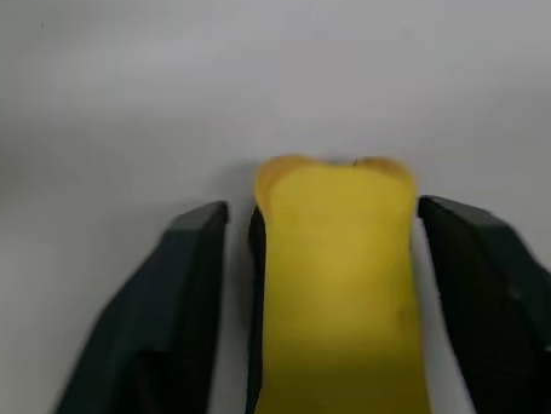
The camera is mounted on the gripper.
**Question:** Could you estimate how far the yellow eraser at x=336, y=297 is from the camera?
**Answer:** Roughly 9.9 centimetres from the viewpoint.

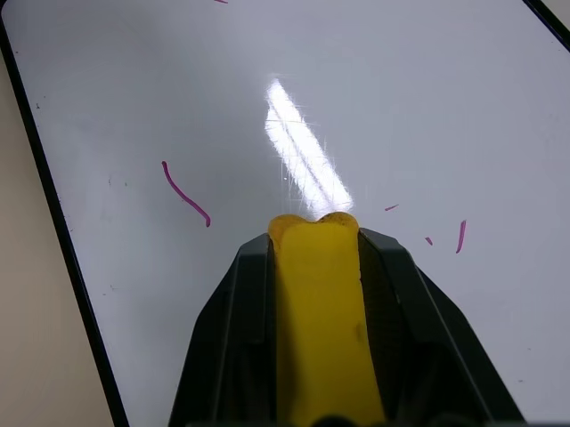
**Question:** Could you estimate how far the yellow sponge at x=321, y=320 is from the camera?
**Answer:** Roughly 8.5 centimetres from the viewpoint.

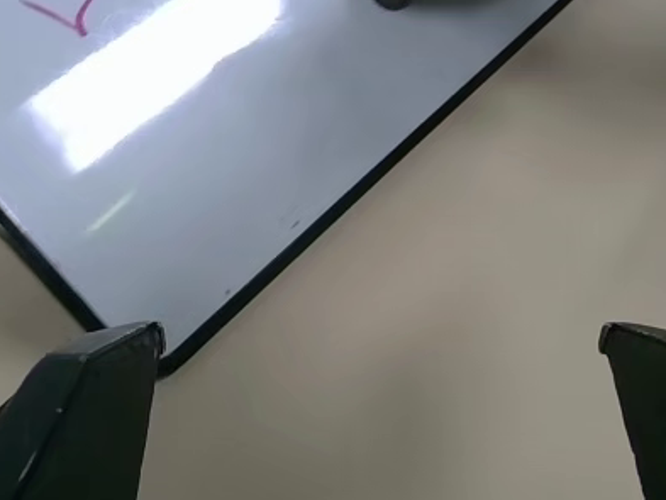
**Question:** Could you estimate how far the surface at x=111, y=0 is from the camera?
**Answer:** Roughly 18.5 centimetres from the viewpoint.

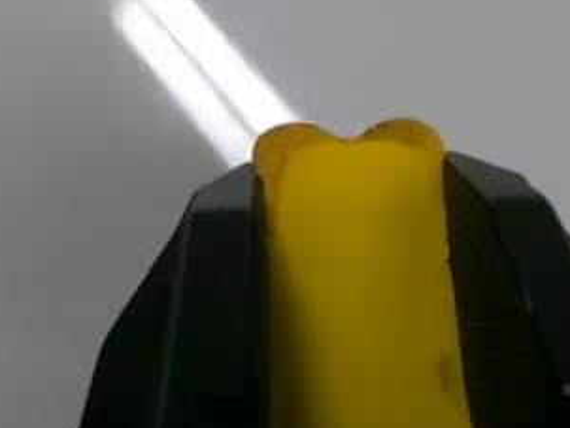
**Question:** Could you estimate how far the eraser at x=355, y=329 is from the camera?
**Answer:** Roughly 8.8 centimetres from the viewpoint.

